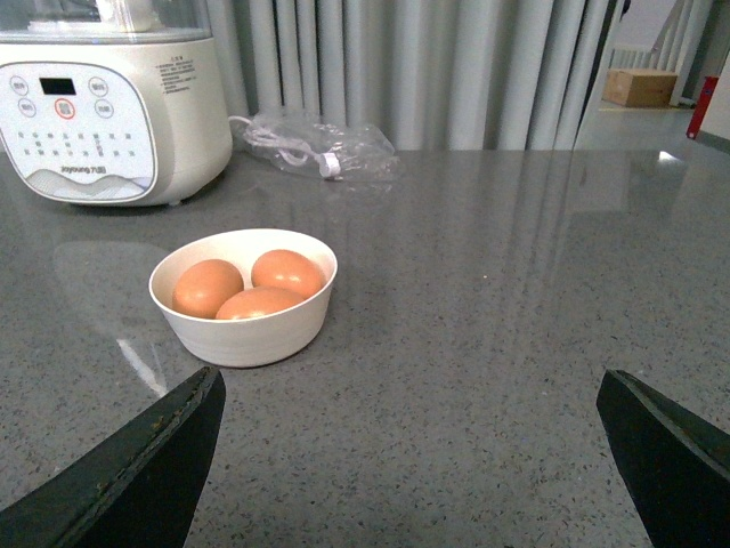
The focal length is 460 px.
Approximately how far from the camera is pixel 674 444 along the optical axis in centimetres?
7.8

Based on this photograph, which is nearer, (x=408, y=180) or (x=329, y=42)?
(x=408, y=180)

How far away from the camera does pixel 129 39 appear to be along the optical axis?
404mm

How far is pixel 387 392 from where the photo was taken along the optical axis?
0.26m

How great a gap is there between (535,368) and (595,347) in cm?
5.2

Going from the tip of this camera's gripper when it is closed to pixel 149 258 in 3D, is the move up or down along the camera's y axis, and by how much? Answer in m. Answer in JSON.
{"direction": "up", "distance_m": 0.041}

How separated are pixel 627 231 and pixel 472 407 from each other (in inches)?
12.54

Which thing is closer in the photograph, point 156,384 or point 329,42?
point 156,384

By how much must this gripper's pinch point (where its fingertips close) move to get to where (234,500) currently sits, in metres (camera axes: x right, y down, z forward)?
(-0.067, 0.078, 0.104)

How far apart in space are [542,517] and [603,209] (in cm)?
41.1

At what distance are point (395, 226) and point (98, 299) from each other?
27.4 centimetres

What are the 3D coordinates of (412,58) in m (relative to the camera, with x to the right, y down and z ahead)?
(0.068, -0.324, 0.663)

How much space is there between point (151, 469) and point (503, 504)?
0.18m

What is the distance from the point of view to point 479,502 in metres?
0.20

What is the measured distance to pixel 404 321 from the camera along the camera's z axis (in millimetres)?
323

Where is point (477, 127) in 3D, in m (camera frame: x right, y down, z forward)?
(0.178, -0.244, 0.724)

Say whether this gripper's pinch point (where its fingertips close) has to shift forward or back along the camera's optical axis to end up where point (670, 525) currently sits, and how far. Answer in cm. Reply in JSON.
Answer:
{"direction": "back", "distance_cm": 2.0}

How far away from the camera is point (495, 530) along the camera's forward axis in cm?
19.3

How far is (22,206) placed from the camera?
507 mm

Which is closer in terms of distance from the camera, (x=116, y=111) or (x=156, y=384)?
(x=156, y=384)

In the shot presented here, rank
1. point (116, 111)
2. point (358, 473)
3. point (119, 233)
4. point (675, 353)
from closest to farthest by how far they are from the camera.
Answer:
point (358, 473)
point (675, 353)
point (116, 111)
point (119, 233)

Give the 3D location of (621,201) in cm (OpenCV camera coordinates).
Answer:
(30.1, -9.2, 53.2)

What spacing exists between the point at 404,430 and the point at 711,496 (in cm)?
17.7

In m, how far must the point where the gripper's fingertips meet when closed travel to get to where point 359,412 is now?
0.16

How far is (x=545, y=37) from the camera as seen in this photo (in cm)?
64.8

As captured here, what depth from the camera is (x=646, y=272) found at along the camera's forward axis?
1.269 ft

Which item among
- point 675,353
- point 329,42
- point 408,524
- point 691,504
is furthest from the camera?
point 329,42
